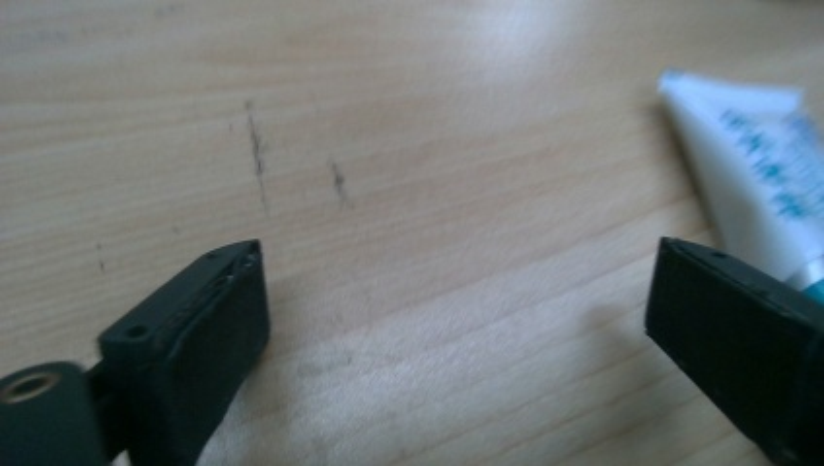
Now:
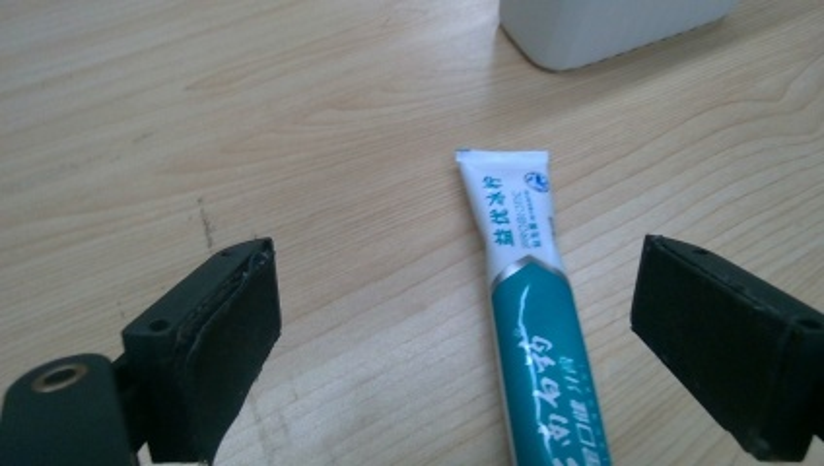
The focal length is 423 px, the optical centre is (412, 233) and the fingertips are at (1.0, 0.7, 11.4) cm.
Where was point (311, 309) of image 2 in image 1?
[428, 292]
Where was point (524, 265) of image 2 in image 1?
out of view
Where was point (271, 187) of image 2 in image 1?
[360, 100]
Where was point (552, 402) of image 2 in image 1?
out of view
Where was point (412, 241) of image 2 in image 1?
[592, 203]
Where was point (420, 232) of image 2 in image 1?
[603, 190]
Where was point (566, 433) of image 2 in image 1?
out of view
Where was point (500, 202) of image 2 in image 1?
[767, 151]
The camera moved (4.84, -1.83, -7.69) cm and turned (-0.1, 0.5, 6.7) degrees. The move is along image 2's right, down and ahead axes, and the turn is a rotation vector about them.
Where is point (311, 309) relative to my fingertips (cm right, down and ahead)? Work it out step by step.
In image 1: (428, 292)
Lens distortion: small
Without the rotation = (428, 292) rotated by (0.1, -0.5, -6.7) degrees = (431, 289)
Parallax in x = 431 - 311 = 120 px
Pixels from centre = 431 - 412 = 19 px
Depth = (focal length × move right - pixels from centre × move ahead) / parallax = (423 × 4.84 - 19 × (-7.69)) / 120 = (2047.32 - (-146.11)) / 120 = 2193.43 / 120 = 18.3 cm
Right of the camera = (x - centre x) × depth / focal length = (311 - 412) × 18.3 / 423 = -4.4 cm
Down from the camera = (y - centre y) × depth / focal length = (309 - 233) × 18.3 / 423 = 3.3 cm
Offset = (right, down, depth) - fingertips = (-4.4, 3.3, 18.3) - (1.0, 0.7, 11.4) = (-5.4, 2.6, 6.9) cm
Between the fingers? no
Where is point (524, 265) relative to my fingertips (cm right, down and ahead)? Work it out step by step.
In image 1: out of view, so can't triangulate
Depth ≈ 16.9 cm
Right of the camera = (x - centre x) × depth / focal length = (524 - 412) × 16.9 / 423 = 4.5 cm
Down from the camera = (y - centre y) × depth / focal length = (265 - 233) × 16.9 / 423 = 1.3 cm
Offset = (right, down, depth) - fingertips = (4.5, 1.3, 16.9) - (1.0, 0.7, 11.4) = (3.5, 0.6, 5.5) cm
Between the fingers? no
